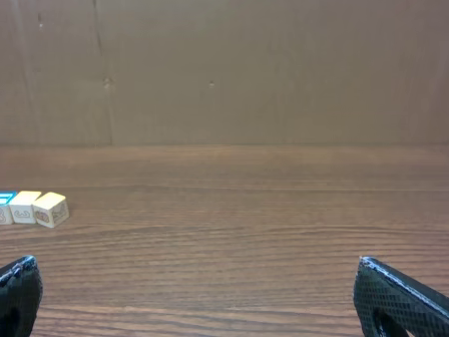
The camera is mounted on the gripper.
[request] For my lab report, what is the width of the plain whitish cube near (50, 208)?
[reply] Best guess: 40 mm.
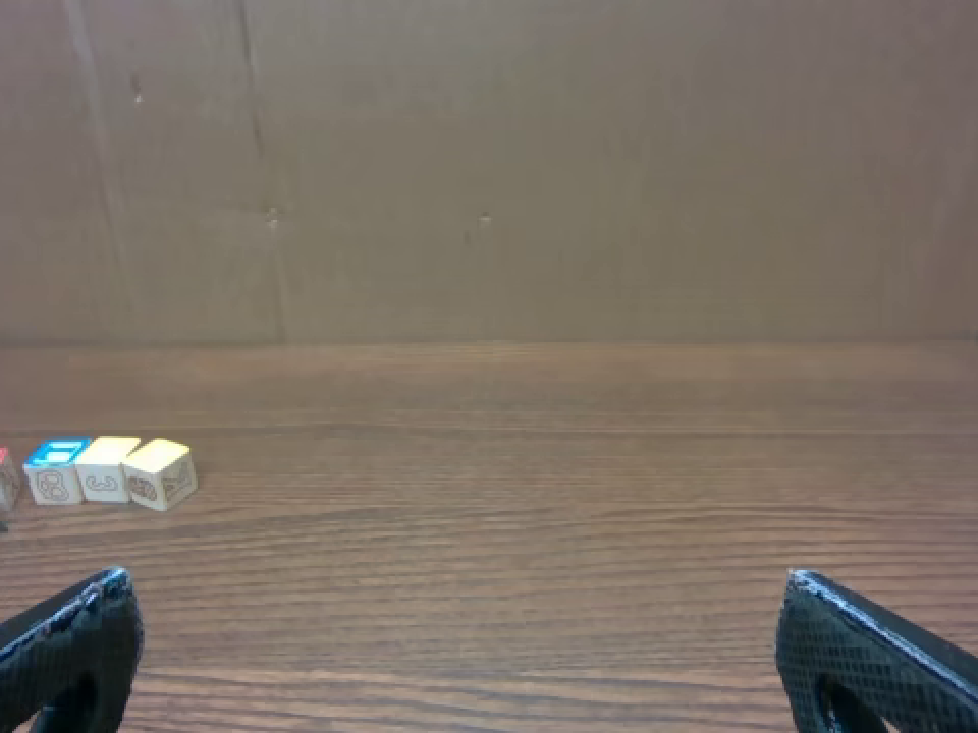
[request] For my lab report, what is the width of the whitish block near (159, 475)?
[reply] Best guess: 41 mm.
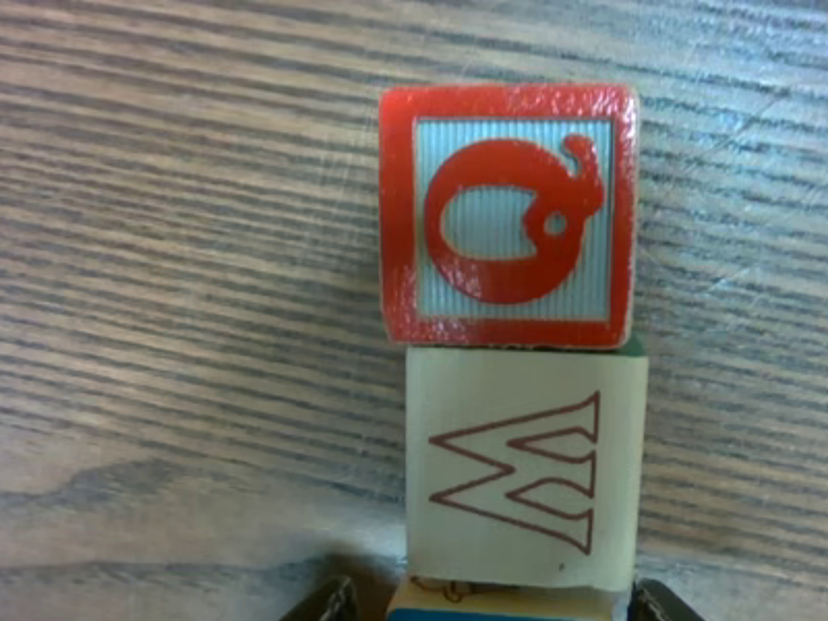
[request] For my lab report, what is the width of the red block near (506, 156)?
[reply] Best guess: 29 mm.
